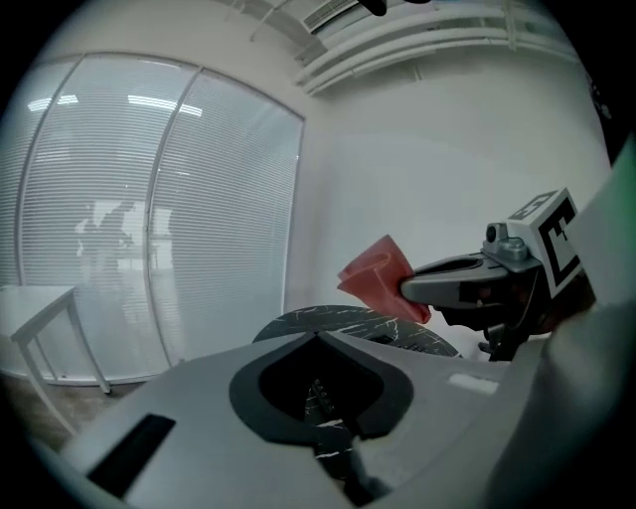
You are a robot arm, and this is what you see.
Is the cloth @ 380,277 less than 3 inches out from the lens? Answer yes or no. No.
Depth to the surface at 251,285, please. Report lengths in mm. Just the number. 1167
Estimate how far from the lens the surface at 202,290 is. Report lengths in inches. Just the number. 34.9
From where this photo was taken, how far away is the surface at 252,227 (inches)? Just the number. 43.9
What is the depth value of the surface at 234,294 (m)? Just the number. 1.061
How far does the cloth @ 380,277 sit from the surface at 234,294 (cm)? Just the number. 118.9
